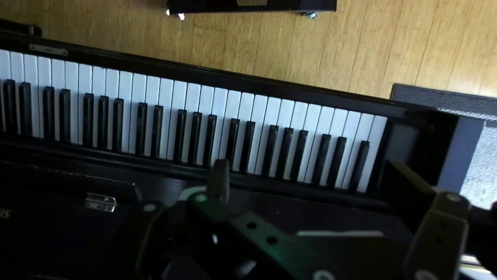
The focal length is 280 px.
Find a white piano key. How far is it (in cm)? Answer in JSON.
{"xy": [380, 119], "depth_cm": 49.6}
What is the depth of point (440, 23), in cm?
113.6
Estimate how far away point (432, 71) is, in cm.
118.0
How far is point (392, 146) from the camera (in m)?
0.502
